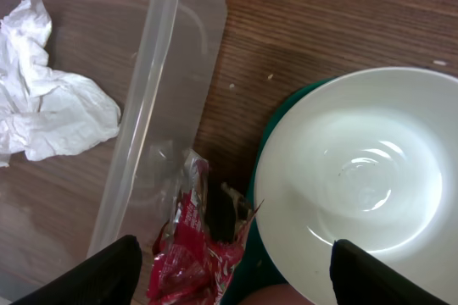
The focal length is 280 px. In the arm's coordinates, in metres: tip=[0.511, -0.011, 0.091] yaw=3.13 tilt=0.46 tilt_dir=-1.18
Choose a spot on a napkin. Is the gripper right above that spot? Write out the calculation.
Napkin: pixel (41, 113)
Going straight down, the gripper lands at: (248, 223)
Offset right in the picture ≈ -0.163 m
Offset up in the picture ≈ 0.058 m
Picture right, in the arm's axes = (cos(yaw), sin(yaw)) = (cos(3.13), sin(3.13)) = (-1.000, 0.012)
Picture up, in the arm's axes = (-sin(yaw), cos(yaw)) = (-0.012, -1.000)
Move = offset right × picture right + offset up × picture up = -0.163 × (-1.000, 0.012) + 0.058 × (-0.012, -1.000) = (0.162, -0.060) m
Goal = tip + move = (0.511, -0.011) + (0.162, -0.060) = (0.673, -0.071) m
Length of the move = √(0.162² + (-0.060)²) = 0.173 m
Lined up (within 0.02 m)? 0.173 ≥ 0.02, so no
